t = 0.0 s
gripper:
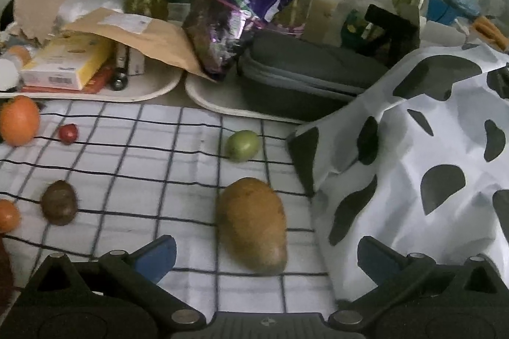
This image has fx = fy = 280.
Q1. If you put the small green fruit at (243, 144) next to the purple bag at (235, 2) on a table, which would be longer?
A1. purple bag

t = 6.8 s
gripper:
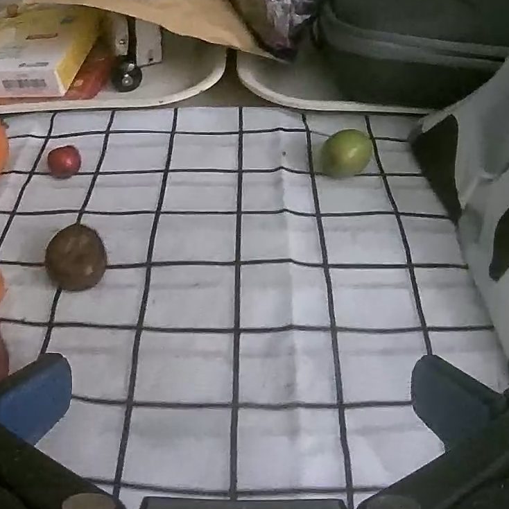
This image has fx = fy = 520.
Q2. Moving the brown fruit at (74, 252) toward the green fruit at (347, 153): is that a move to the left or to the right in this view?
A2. right

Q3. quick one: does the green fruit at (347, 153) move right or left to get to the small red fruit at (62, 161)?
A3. left

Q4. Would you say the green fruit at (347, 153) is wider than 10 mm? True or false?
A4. true

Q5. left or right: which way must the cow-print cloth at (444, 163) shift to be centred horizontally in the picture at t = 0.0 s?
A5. left

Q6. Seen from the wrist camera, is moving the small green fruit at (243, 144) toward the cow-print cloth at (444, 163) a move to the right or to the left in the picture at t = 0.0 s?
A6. right

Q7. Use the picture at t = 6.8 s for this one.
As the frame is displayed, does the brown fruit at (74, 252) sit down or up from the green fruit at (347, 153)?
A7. down

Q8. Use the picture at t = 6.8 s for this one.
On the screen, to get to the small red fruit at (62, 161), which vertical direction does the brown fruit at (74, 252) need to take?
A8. up

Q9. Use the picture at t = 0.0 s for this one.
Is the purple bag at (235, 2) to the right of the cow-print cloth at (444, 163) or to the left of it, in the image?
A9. left

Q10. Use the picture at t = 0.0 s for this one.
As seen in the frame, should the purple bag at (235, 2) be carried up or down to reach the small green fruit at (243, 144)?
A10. down

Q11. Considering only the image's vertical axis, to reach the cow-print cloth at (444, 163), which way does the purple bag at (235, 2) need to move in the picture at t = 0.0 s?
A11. down

